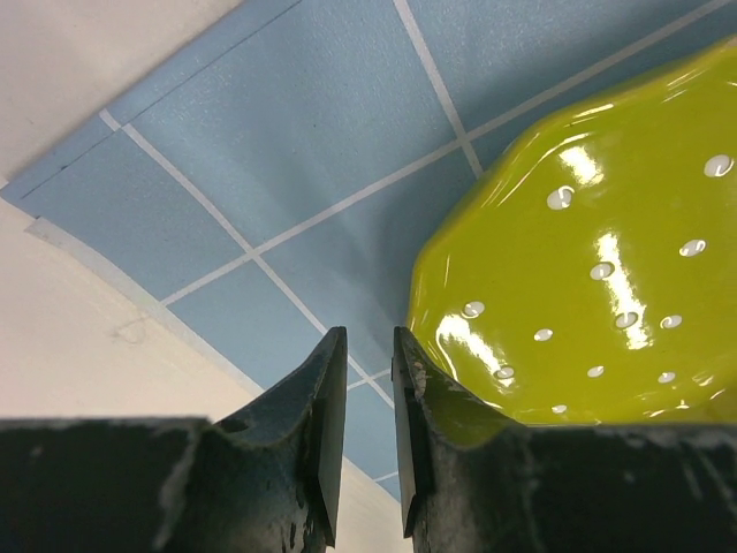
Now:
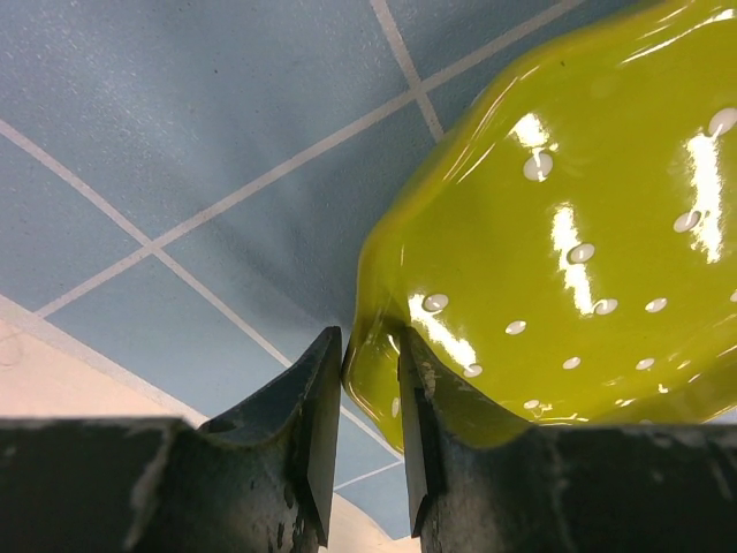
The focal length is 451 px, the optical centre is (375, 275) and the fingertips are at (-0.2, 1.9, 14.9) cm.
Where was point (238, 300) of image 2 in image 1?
[313, 300]
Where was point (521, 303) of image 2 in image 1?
[547, 314]
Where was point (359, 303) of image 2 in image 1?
[411, 304]
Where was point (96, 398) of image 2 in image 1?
[192, 376]
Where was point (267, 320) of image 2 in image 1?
[335, 319]
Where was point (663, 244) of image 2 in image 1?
[674, 267]
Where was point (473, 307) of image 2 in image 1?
[506, 314]
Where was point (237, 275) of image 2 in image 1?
[314, 280]
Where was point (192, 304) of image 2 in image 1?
[277, 301]
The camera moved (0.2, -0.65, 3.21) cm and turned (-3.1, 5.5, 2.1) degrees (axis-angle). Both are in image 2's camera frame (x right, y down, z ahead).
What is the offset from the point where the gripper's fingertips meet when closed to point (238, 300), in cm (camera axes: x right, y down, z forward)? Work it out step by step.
Match in image 1: (313, 300)
Lens distortion: small
With the camera's turn undone = (313, 300) rotated by (3.1, -5.5, -2.1) degrees = (269, 279)
Parallax in x = 269 - 238 = 31 px
Pixels from centre = 269 - 375 = -106 px
Depth = (focal length * move right - pixels from centre * move ahead) / parallax = (451 * 0.2 - (-106) * 3.21) / 31 = (90.2 - (-340.26)) / 31 = 430.46 / 31 = 13.9 cm
Right of the camera = (x - centre x) * depth / focal length = (238 - 375) * 13.9 / 451 = -4.2 cm
Down from the camera = (y - centre y) * depth / focal length = (300 - 275) * 13.9 / 451 = 0.8 cm
Offset = (right, down, depth) - fingertips = (-4.2, 0.8, 13.9) - (-0.2, 1.9, 14.9) = (-4.0, -1.1, -1.0) cm
If I closed now, would that point be between the fingertips? maybe
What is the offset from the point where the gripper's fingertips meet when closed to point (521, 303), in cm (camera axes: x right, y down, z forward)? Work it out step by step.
Match in image 1: (547, 314)
Lens distortion: small
With the camera's turn undone = (547, 314) rotated by (3.1, -5.5, -2.1) degrees = (499, 283)
Parallax in x = 499 - 521 = -22 px
Pixels from centre = 499 - 375 = 124 px
Depth = (focal length * move right - pixels from centre * move ahead) / parallax = (451 * 0.2 - 124 * 3.21) / (-22) = (90.2 - 398.04) / (-22) = -307.84 / (-22) = 14.0 cm
Right of the camera = (x - centre x) * depth / focal length = (521 - 375) * 14.0 / 451 = 4.5 cm
Down from the camera = (y - centre y) * depth / focal length = (303 - 275) * 14.0 / 451 = 0.9 cm
Offset = (right, down, depth) - fingertips = (4.5, 0.9, 14.0) - (-0.2, 1.9, 14.9) = (4.7, -1.0, -0.9) cm
If I closed now, would that point be between the fingertips? maybe
